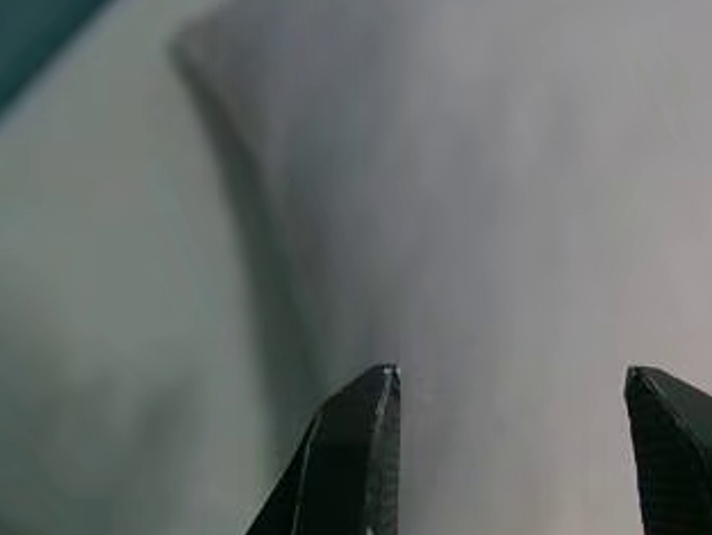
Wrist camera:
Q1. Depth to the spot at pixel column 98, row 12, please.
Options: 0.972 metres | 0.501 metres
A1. 0.501 metres

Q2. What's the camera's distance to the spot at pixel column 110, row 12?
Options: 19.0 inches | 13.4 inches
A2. 19.0 inches

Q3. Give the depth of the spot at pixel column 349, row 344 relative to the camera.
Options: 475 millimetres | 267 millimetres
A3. 267 millimetres

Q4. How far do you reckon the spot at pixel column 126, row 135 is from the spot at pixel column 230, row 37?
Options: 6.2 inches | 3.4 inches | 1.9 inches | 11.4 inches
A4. 3.4 inches

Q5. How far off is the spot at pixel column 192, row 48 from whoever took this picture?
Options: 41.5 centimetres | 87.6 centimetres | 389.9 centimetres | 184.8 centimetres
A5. 41.5 centimetres

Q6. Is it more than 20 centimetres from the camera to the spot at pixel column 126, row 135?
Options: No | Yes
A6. Yes

